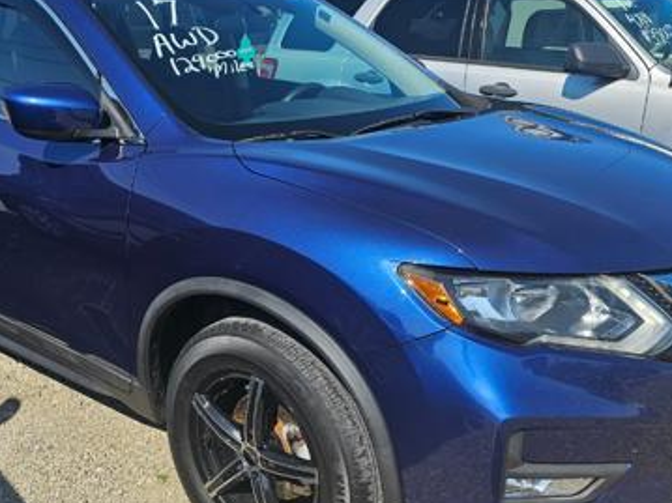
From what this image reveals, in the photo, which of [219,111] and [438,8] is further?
[438,8]

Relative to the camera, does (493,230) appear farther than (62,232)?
No

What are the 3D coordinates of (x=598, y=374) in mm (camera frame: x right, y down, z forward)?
(631, 299, 2152)

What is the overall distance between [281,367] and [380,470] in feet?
1.24

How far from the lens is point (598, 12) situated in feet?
18.5

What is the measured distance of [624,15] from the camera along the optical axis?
571 cm

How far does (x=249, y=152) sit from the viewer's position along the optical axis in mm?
2634

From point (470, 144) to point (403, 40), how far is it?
147 inches

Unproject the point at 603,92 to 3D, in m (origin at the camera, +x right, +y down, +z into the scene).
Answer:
(1.64, -0.98, 5.53)

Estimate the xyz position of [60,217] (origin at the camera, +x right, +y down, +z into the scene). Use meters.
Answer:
(-0.92, -0.11, 2.92)

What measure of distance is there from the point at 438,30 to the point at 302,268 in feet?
14.3

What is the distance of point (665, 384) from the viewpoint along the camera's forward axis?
222 cm

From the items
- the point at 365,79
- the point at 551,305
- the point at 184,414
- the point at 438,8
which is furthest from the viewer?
the point at 438,8

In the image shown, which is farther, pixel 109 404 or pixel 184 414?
pixel 109 404

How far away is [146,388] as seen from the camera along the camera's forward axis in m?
2.86

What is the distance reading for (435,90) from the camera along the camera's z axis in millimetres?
3671

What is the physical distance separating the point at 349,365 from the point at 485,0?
4.43 metres

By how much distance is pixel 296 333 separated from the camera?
2.39m

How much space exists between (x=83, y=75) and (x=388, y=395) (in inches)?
61.4

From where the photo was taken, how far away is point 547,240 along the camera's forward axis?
227cm

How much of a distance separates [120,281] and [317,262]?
32.0 inches

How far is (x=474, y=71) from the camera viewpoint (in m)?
6.09

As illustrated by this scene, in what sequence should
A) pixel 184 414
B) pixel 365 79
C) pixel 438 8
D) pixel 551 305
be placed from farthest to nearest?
1. pixel 438 8
2. pixel 365 79
3. pixel 184 414
4. pixel 551 305
